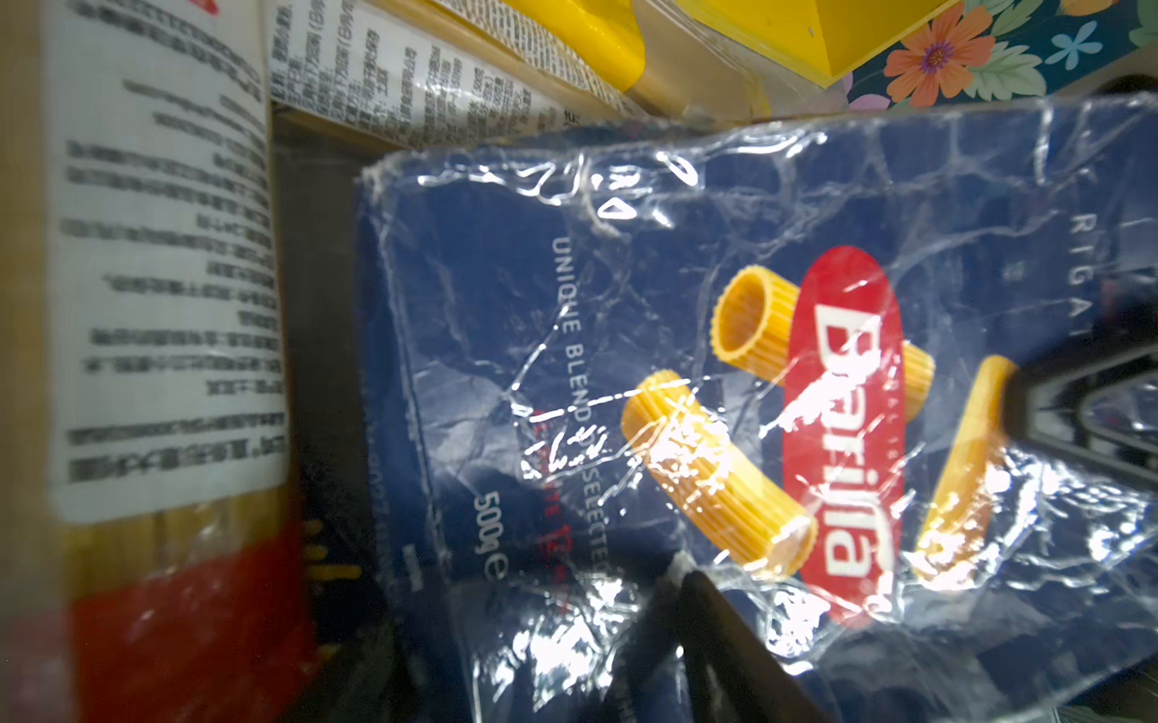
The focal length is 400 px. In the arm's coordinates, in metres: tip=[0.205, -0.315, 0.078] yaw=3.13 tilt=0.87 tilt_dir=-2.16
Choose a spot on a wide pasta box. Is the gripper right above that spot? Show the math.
Wide pasta box: pixel (697, 347)
Spot straight below the gripper: (552, 599)
Offset right in the image ≈ 0.020 m
Offset up in the image ≈ 0.053 m
Image right, in the arm's axes = (cos(yaw), sin(yaw)) = (cos(3.13), sin(3.13)) = (-1.000, 0.012)
Image up, in the arm's axes = (-sin(yaw), cos(yaw)) = (-0.012, -1.000)
Move = offset right · image right + offset up · image up = 0.020 · (-1.000, 0.012) + 0.053 · (-0.012, -1.000) = (-0.021, -0.053) m
Goal = tip + move = (0.205, -0.315) + (-0.021, -0.053) = (0.184, -0.368) m
Length of the move = √((-0.021)² + (-0.053)²) = 0.057 m
Lined up (within 0.02 m)? 0.057 ≥ 0.02, so no
